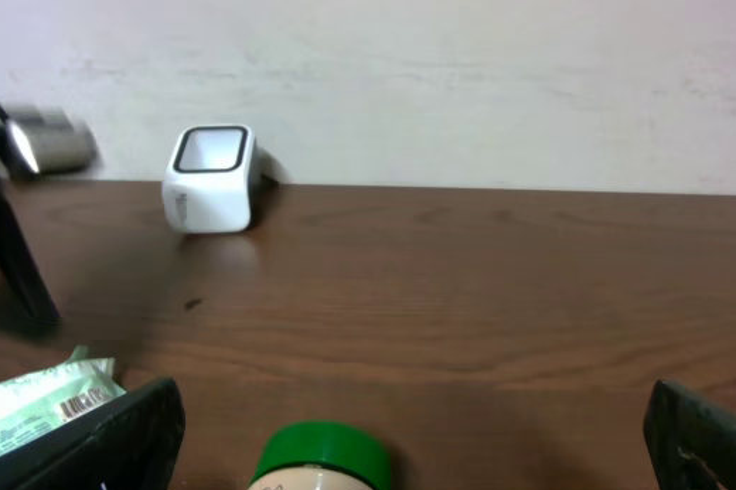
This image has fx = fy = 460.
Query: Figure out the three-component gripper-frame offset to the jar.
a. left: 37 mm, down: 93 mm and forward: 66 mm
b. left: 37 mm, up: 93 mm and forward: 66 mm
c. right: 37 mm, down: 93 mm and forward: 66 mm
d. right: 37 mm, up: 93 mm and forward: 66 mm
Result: a
